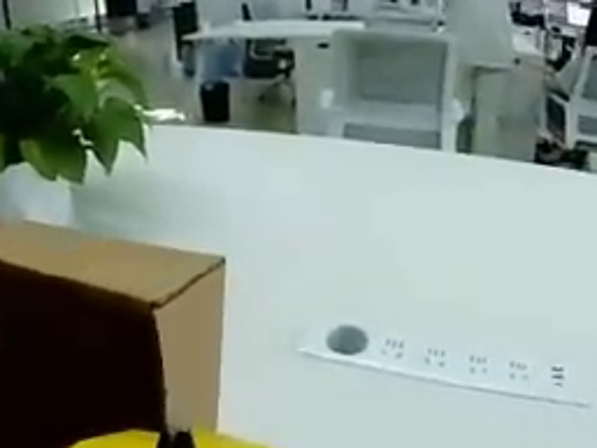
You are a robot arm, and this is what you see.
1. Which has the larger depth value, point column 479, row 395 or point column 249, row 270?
Point column 249, row 270.
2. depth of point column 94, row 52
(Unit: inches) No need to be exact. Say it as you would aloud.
Twenty-two inches.
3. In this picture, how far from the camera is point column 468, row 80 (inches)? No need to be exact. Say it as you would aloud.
One hundred three inches.
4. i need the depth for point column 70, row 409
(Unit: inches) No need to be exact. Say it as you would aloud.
Six inches.
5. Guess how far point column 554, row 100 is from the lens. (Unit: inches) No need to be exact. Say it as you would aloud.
Ninety-six inches.
